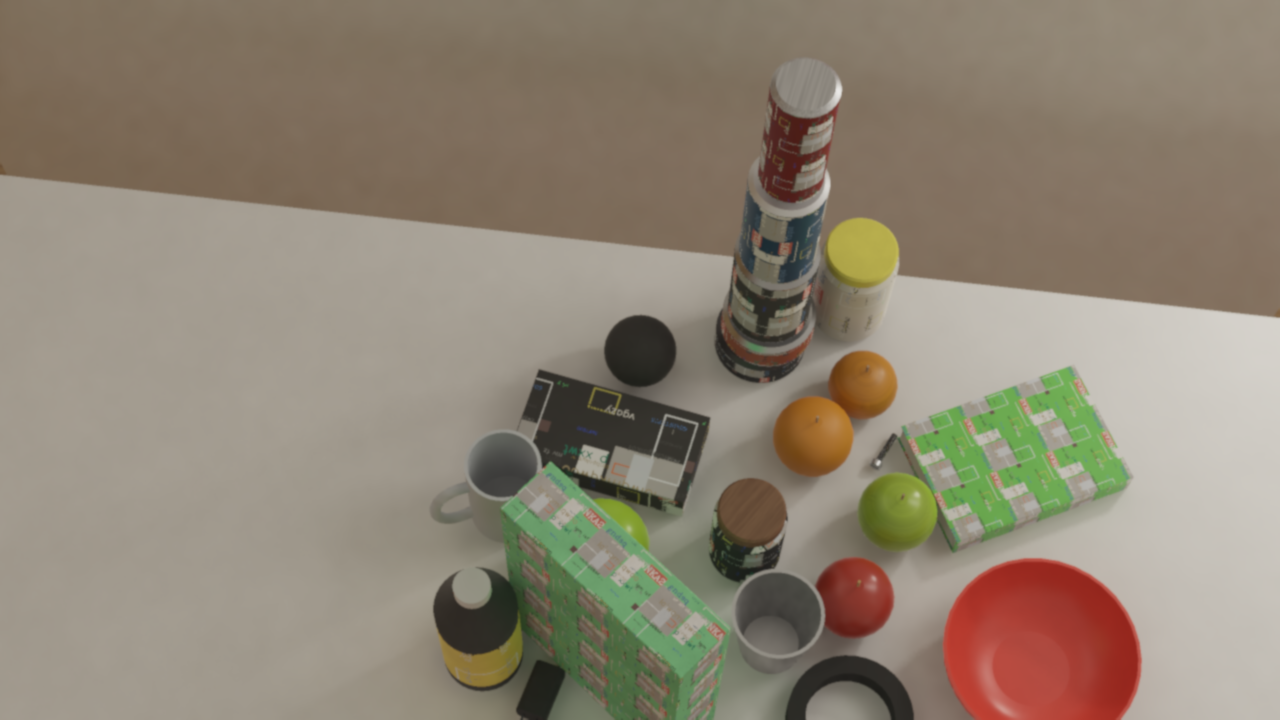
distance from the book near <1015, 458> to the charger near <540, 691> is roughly 0.48 m
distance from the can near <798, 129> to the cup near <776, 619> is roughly 0.48 m
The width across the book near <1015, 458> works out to 0.17 m.
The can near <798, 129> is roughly 0.05 m across.
